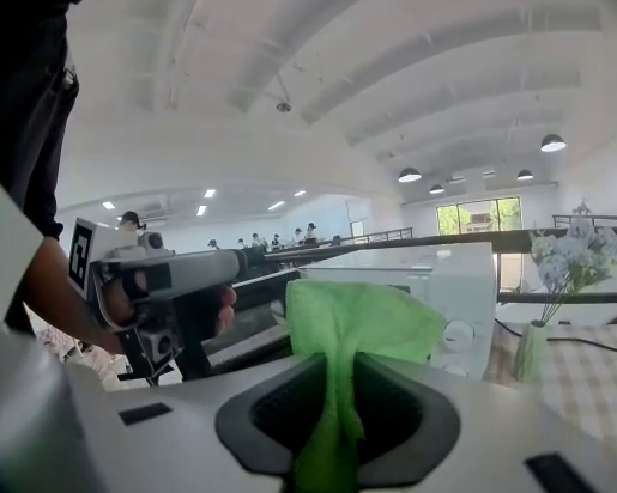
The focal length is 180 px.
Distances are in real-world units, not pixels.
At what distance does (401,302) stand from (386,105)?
13.597ft

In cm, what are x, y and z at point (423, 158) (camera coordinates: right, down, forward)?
(316.3, -261.2, 428.3)

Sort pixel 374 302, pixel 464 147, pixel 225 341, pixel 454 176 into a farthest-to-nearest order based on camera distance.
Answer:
pixel 454 176 > pixel 464 147 > pixel 225 341 > pixel 374 302

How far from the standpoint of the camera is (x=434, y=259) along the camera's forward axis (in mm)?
274

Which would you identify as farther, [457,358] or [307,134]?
[307,134]

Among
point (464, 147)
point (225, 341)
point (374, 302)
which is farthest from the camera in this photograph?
point (464, 147)

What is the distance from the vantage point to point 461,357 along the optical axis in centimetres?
15.9

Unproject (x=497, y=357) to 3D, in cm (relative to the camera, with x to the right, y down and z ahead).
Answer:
(41.7, 24.4, 22.3)

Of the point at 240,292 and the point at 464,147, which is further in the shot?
the point at 464,147

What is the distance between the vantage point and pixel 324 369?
94mm

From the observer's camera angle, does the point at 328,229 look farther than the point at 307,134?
Yes

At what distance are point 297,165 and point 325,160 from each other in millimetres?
740

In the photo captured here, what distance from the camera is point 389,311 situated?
10.6 centimetres

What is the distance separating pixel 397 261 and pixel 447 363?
199 millimetres

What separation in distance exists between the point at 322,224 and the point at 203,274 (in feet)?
18.115

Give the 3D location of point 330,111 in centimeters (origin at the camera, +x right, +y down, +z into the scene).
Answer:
(33.4, -265.1, 313.6)

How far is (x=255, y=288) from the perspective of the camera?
42.1 centimetres

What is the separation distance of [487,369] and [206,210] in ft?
17.075

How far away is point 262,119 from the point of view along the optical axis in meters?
2.901

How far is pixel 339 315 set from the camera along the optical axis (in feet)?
0.364

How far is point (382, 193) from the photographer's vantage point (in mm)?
5063

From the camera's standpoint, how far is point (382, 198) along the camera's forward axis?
5.343 m

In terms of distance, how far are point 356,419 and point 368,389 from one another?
0.032 meters
